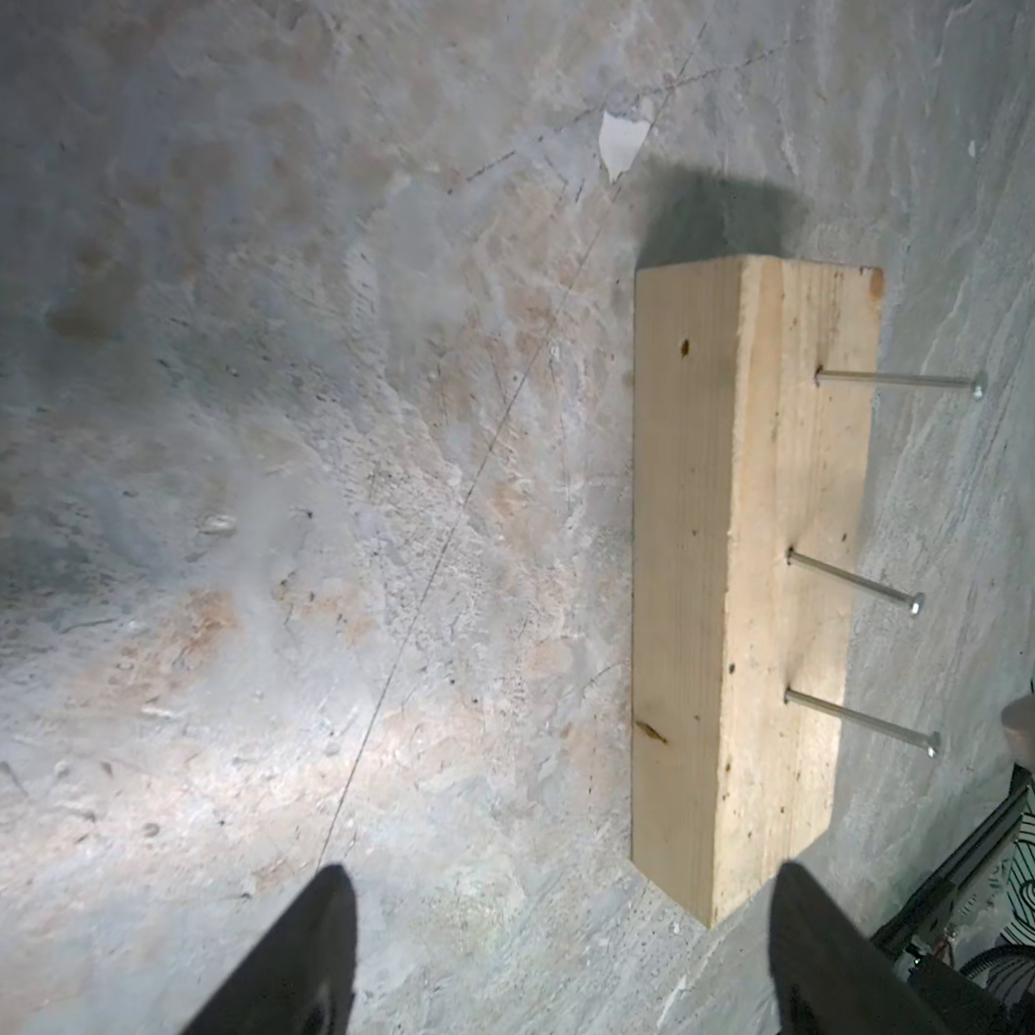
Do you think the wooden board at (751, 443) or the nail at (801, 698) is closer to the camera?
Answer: the wooden board
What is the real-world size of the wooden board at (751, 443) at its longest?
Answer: roughly 7.8 inches
